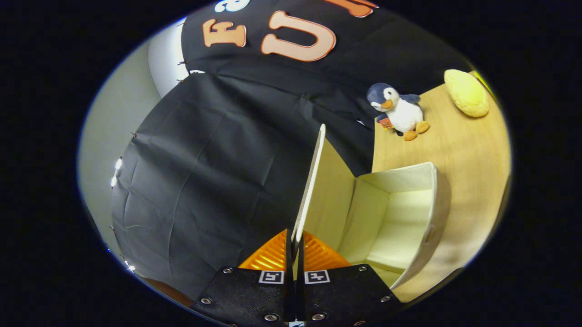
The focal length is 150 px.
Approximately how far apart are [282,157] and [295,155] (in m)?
0.077

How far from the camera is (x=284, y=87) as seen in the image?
0.819 m

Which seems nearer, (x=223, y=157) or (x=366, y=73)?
(x=366, y=73)

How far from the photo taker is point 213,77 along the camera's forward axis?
30.52 inches

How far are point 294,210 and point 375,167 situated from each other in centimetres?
47.4

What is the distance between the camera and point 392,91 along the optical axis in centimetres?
32.0

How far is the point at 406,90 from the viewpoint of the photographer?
18.30 inches

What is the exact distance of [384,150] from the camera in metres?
0.511

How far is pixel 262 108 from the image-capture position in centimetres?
84.1

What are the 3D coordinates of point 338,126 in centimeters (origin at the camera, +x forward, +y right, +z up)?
(88.3, 27.2, 31.3)

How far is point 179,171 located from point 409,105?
1080 mm

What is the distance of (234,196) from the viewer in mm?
699

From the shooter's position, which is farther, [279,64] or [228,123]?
[228,123]

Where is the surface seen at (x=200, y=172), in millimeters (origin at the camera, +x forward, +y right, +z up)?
(680, -509, -17)

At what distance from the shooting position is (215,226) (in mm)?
632

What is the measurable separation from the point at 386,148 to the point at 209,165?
840 mm

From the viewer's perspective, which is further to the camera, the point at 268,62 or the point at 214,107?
the point at 214,107
